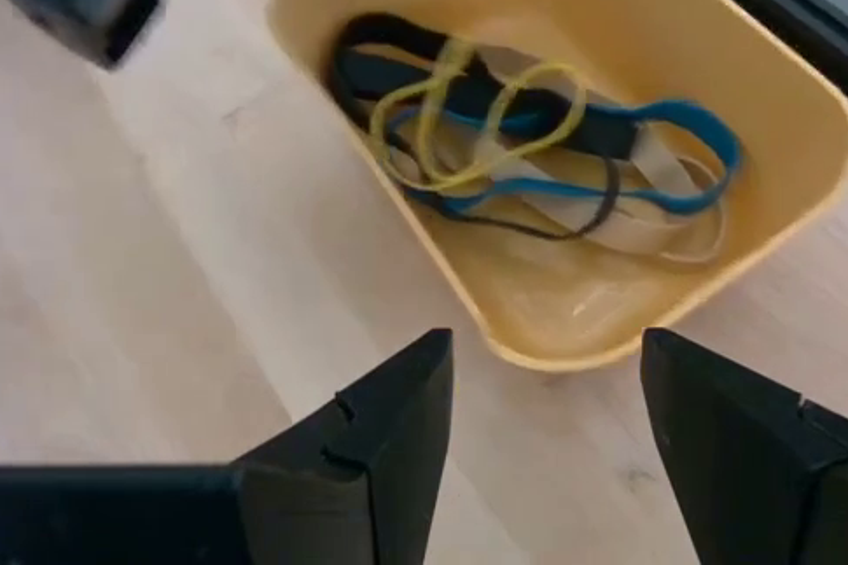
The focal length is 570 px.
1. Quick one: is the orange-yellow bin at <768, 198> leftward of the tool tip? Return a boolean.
false
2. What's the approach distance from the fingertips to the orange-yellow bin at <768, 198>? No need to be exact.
0.12 m
